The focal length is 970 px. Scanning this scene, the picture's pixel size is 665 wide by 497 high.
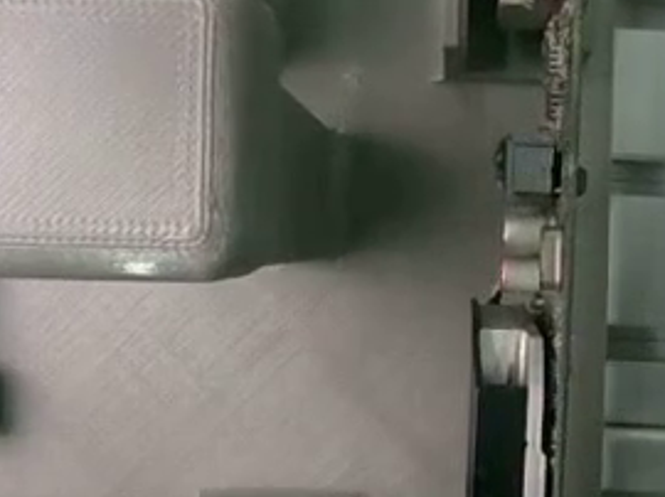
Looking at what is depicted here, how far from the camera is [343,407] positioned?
0.752 feet

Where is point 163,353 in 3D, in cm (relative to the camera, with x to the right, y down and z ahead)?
(-3.9, 2.5, 23.4)

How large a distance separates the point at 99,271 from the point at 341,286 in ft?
0.457

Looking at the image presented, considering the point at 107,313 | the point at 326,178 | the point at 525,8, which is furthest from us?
the point at 107,313

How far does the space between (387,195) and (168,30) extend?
0.141 m

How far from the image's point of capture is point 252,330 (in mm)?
231

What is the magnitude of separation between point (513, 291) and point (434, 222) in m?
0.070

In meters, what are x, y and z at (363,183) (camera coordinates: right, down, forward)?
(0.008, -0.015, 0.227)

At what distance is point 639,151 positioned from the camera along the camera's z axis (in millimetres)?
226

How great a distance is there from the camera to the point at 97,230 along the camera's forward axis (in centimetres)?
8.9

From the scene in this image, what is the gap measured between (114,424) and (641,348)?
4.97 inches

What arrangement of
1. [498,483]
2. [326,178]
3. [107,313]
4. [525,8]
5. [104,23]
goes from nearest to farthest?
[104,23], [498,483], [525,8], [326,178], [107,313]

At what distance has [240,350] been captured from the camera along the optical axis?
0.232 meters

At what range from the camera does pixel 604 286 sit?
8.76 inches

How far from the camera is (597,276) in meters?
0.222

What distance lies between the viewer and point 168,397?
23.4 cm

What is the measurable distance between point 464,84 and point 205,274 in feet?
0.476

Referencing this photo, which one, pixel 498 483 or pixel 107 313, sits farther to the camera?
pixel 107 313

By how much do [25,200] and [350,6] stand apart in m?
0.150

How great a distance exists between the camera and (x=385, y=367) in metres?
0.228

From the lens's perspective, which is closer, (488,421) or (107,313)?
(488,421)

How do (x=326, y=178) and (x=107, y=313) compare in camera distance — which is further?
(x=107, y=313)

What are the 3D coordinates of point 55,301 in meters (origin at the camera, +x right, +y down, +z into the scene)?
(-0.064, 0.012, 0.237)
